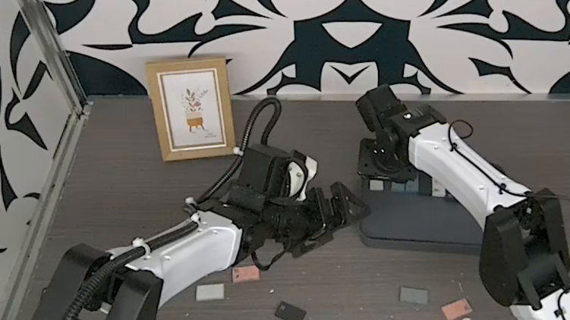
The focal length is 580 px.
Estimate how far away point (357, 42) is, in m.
1.17
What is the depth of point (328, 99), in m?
1.24
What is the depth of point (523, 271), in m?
0.67
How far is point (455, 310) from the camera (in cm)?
92.6
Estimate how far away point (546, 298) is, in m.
0.68
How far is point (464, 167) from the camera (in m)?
0.73
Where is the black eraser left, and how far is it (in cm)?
(290, 313), 93.0 cm
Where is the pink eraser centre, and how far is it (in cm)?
(460, 308), 92.7 cm
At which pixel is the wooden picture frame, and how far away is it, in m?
(194, 109), 1.081 m
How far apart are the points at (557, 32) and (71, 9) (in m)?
0.95
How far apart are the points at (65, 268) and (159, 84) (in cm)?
59.8
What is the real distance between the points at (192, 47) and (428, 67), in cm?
49.3
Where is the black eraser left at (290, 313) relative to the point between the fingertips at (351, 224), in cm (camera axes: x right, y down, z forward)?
-9.7, 14.8, 3.1
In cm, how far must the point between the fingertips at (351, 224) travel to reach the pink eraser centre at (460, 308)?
22.7
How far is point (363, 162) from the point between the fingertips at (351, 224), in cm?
13.1
